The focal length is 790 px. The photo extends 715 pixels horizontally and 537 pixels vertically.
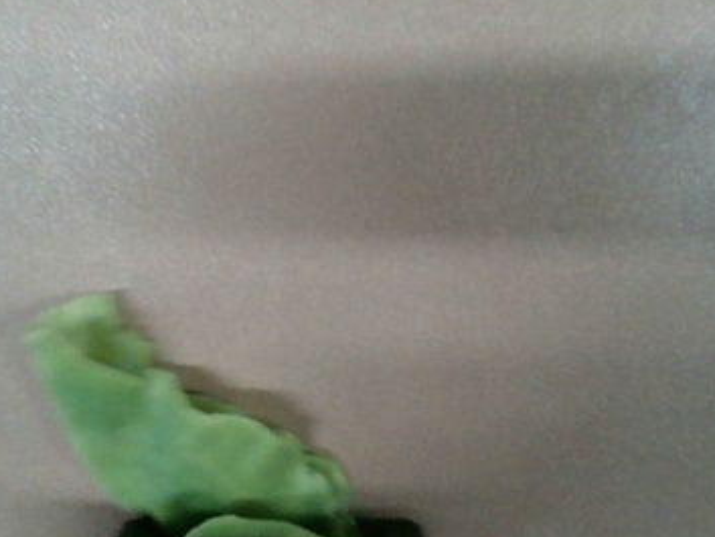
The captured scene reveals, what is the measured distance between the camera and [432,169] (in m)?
0.139

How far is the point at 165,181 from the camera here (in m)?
0.139

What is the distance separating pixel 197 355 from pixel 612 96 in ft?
0.285

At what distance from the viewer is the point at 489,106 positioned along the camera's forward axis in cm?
13.8

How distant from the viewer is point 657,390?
0.483 feet

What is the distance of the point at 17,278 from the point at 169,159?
3.6 centimetres

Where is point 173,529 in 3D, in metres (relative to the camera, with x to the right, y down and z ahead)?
(-0.034, 0.049, 0.144)

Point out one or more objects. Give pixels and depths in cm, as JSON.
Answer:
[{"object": "crumpled leaf", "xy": [201, 495], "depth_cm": 14.0}]

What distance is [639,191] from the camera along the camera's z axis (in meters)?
0.141

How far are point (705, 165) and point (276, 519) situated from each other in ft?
0.324

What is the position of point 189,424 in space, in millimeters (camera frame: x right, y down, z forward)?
(-30, 28, 136)

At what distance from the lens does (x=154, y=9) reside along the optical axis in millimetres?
134

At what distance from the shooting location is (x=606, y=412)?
14.8 centimetres

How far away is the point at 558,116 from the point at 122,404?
91 millimetres

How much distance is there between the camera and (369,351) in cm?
14.5
